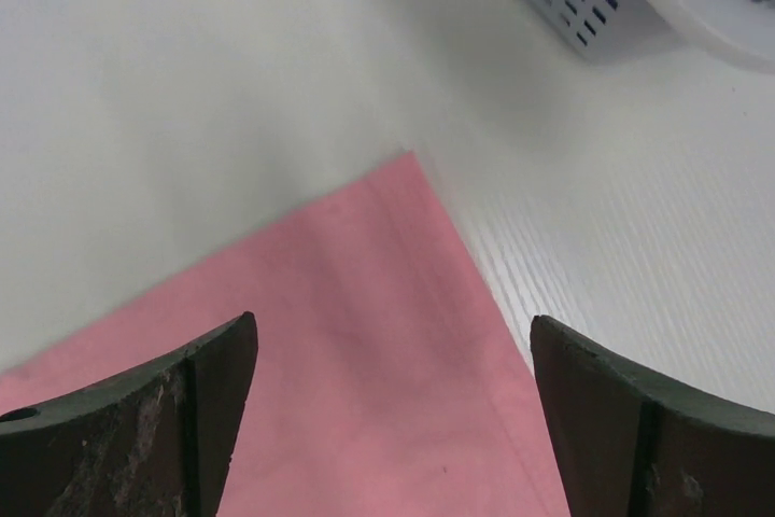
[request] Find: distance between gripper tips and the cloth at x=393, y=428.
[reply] 7.7cm
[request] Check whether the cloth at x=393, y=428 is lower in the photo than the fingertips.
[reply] yes
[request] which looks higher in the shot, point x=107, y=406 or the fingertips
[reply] the fingertips
